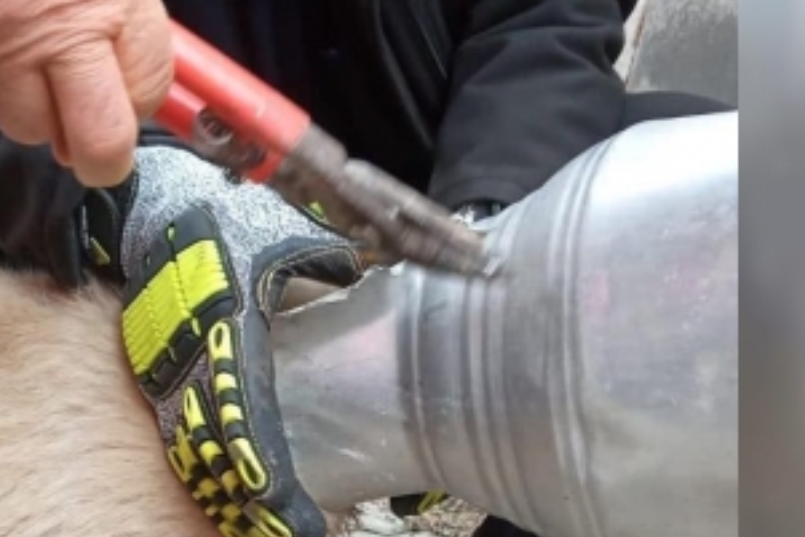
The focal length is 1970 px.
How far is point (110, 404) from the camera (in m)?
1.066
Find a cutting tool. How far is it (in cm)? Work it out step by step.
Location: (306, 164)
Edge pixels: (175, 78), (488, 273)
Size in the image = sqrt((488 - 175)**2 + (273 - 78)**2) = 369 px
Physical size ~ 17.7 cm
Depth = focal length * physical size / size in the image = 1970 * 17.7 / 369 = 94.5 cm
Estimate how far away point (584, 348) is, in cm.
89.7
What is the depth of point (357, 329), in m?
1.011
